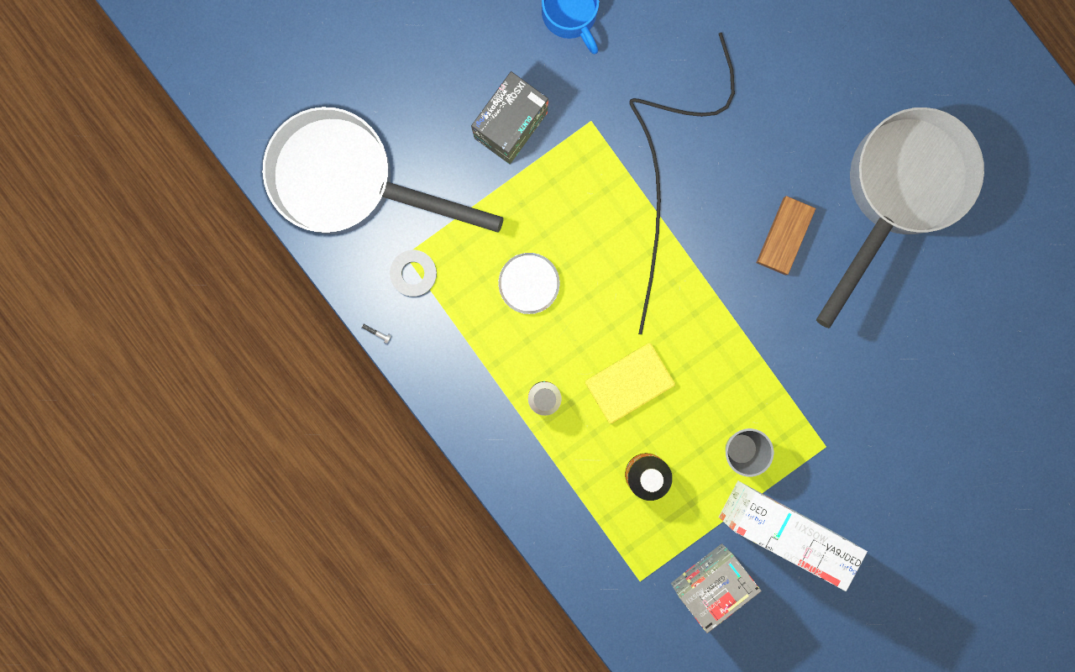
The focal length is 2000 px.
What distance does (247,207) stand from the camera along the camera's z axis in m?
3.533

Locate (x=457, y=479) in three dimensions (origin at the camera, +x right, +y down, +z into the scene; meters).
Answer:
(-0.142, 0.253, 3.530)

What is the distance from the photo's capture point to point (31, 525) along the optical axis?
3.528 metres

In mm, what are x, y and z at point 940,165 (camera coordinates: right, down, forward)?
(565, -240, 2801)

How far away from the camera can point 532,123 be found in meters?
2.663

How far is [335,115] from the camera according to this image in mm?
2761

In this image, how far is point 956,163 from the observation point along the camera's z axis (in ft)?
9.189

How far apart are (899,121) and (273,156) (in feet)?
2.875

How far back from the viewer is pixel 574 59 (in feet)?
9.200

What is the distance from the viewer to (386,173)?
270.7cm

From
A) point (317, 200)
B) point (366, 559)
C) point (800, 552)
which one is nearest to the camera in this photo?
point (800, 552)

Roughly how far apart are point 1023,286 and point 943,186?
0.590 feet

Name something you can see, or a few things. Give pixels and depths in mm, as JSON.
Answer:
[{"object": "sponge", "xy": [629, 383], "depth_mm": 2774}, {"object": "box", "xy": [510, 118], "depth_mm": 2639}]

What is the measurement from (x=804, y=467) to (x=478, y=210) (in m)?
0.587

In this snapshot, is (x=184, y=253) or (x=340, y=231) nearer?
(x=340, y=231)

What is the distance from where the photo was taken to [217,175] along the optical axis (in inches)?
139.10

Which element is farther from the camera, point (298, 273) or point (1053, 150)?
point (298, 273)

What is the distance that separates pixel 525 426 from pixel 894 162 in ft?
2.090
